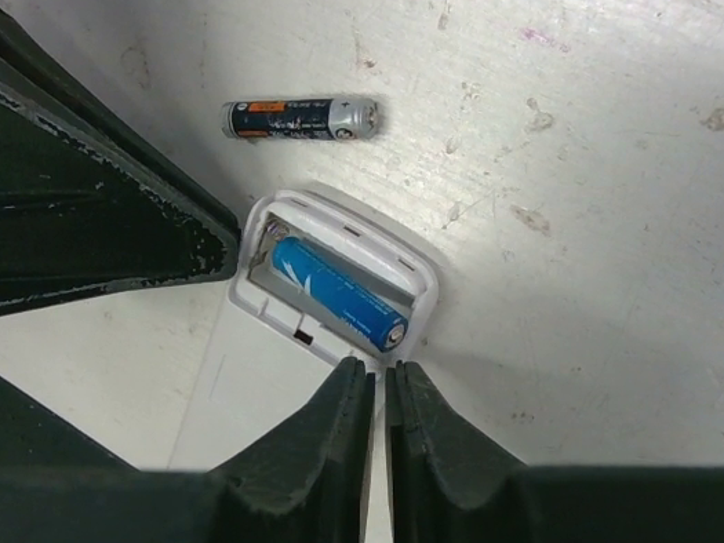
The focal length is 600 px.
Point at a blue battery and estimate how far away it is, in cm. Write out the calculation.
Position in the image: (335, 290)
Edges: (276, 245), (402, 340)
Span in the image = √((402 - 276)² + (340 - 245)²) = 158 px
Physical span ≈ 4.2 cm
Depth = focal length · physical span / span in the image = 600 · 4.2 / 158 = 15.9 cm
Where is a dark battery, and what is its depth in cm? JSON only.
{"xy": [339, 117], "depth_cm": 14.6}
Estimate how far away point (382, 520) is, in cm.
19.4
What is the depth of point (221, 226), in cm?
15.1
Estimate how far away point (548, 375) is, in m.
0.158
